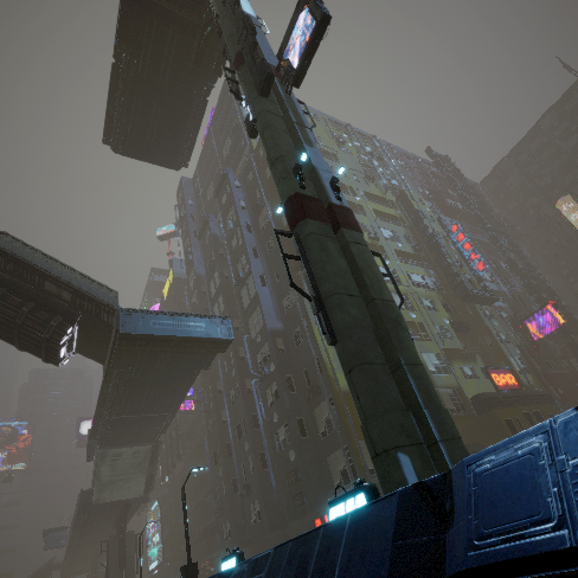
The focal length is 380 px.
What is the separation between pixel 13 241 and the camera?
2012 centimetres

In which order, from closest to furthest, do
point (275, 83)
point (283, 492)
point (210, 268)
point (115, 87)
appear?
point (275, 83), point (283, 492), point (115, 87), point (210, 268)

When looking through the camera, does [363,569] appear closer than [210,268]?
Yes

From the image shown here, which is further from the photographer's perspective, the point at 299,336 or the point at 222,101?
the point at 222,101

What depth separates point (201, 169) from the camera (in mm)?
51677

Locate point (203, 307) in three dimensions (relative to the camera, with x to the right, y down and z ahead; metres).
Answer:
(-9.10, 2.11, 41.18)

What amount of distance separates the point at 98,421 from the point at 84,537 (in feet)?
77.6

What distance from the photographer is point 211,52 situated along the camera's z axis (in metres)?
25.2

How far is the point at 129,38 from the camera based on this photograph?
23855mm

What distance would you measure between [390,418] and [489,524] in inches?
173

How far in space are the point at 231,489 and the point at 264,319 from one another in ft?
48.2

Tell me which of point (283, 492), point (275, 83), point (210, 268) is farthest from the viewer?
point (210, 268)

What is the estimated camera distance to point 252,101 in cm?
1416

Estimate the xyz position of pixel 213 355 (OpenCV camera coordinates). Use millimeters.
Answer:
(-4736, 4318, 24117)

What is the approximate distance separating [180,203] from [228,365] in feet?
95.7

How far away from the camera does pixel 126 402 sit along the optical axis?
85.4 feet

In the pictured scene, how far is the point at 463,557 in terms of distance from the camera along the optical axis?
2.58 m

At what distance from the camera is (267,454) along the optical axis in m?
23.3

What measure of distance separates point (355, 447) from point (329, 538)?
1648 cm

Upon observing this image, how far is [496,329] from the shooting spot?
34956 mm

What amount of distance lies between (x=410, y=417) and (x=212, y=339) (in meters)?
16.1

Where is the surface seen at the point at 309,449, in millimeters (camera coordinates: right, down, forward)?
(1245, 9598, 21775)

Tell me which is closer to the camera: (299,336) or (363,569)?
(363,569)
